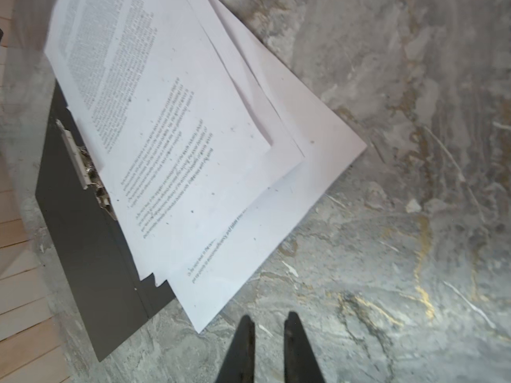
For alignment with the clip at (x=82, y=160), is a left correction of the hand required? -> yep
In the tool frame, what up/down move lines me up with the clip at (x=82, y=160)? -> Move 0.037 metres down.
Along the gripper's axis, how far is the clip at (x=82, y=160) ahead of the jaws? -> Around 0.233 metres forward.
